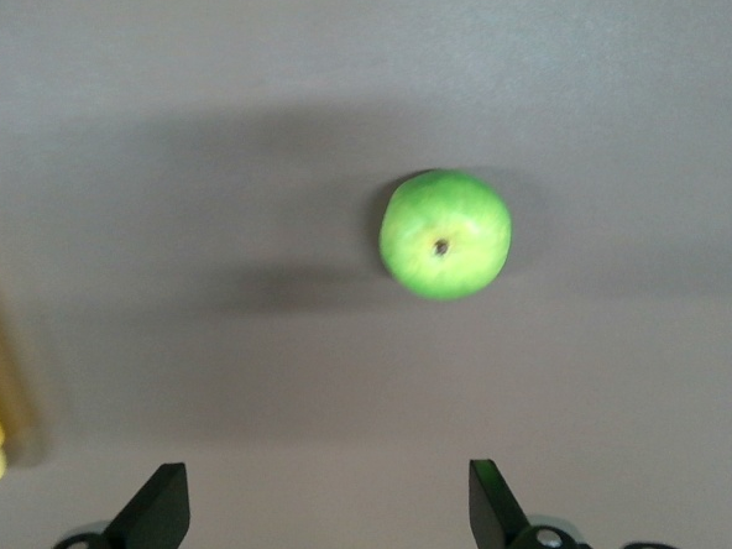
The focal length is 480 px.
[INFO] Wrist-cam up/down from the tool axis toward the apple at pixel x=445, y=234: Up.
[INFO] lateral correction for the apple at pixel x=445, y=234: Right.
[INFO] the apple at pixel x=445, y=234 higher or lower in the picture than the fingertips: Higher.
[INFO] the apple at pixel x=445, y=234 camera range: 26.8 cm.
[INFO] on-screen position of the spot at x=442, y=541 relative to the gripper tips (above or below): Below.
